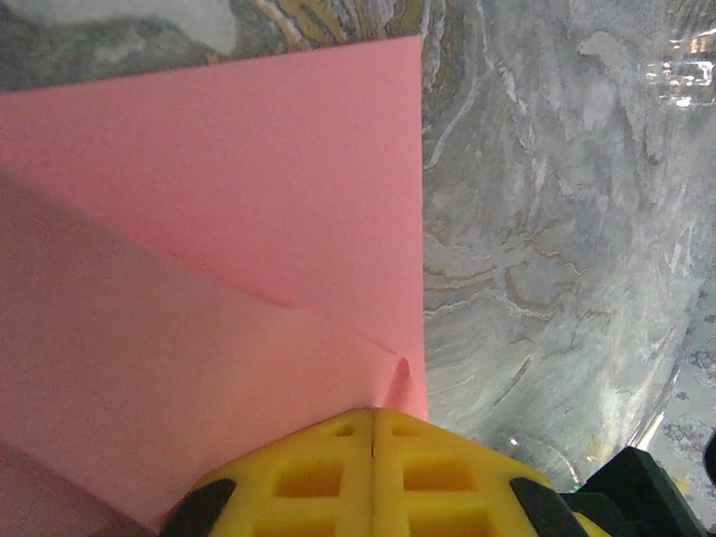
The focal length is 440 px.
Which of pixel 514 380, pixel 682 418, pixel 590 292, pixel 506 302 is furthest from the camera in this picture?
pixel 682 418

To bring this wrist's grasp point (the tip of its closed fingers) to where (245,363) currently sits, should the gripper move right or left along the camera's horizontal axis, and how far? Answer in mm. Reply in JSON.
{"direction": "left", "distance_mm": 19}

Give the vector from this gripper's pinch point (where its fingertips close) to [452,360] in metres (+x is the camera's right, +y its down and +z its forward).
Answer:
(0.022, -0.011, 0.021)

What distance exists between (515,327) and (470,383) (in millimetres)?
25

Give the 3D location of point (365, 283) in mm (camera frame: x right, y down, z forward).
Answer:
(0, 3, 80)

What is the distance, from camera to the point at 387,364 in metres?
0.09

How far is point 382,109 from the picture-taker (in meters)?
0.07

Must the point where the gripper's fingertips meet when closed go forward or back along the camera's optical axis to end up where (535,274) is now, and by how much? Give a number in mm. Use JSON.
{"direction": "forward", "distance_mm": 44}

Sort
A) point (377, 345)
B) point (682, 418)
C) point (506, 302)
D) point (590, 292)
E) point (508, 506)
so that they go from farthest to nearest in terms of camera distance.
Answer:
point (682, 418), point (590, 292), point (506, 302), point (377, 345), point (508, 506)

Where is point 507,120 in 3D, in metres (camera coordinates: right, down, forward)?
(0.032, -0.034, 0.099)

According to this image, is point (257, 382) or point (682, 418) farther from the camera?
point (682, 418)

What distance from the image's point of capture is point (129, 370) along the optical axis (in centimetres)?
5.2

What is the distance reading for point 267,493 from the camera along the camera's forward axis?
0.204ft

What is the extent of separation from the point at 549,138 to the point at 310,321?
85 millimetres

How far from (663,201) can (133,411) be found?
26.6 cm

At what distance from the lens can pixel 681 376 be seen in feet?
1.96

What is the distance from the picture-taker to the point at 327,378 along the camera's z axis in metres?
0.08

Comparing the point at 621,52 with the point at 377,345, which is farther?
the point at 621,52

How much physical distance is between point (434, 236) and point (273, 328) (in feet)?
0.14

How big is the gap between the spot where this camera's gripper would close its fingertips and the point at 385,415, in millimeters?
11

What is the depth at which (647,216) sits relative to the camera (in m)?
0.22

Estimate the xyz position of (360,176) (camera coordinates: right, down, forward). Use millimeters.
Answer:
(0, -15, 71)

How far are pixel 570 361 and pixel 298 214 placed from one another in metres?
0.17

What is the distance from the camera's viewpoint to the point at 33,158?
0.04 meters

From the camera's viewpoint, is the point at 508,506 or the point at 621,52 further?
the point at 621,52

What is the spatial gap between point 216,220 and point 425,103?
0.04 meters

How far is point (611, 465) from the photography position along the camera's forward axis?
0.16m
